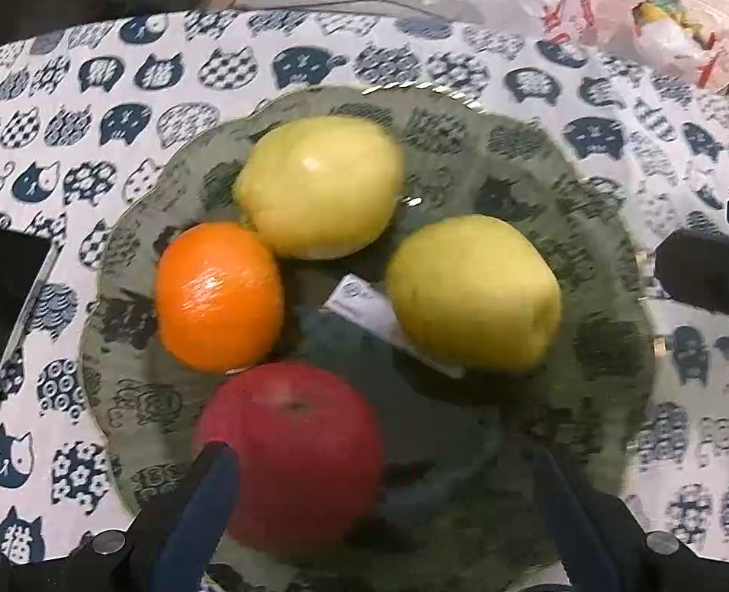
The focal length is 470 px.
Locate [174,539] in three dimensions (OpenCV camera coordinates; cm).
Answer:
(-3.6, 4.4, 7.3)

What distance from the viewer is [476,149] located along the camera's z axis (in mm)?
231

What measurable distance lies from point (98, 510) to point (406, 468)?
0.489ft

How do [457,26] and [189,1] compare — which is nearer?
[457,26]

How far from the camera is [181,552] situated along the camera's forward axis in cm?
7.4

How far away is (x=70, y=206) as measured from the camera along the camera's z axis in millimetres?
254

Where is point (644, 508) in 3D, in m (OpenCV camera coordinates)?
(0.130, 0.097, 0.172)

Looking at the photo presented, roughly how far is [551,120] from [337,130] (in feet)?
0.49

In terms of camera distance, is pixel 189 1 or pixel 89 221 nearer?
pixel 89 221

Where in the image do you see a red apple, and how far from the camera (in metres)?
[296, 457], 0.139 metres

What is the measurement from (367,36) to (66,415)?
0.962 feet

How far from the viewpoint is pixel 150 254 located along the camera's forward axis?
22.1 cm

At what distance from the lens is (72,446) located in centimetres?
19.6

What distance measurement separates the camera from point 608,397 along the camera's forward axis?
188mm

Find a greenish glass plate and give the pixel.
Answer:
[586,388]

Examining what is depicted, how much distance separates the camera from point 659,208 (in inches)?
9.35

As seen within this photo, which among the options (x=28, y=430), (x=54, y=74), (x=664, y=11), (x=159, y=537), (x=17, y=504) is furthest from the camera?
(x=664, y=11)

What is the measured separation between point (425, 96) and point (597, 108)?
12.7cm

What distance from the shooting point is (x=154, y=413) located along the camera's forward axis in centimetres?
20.6
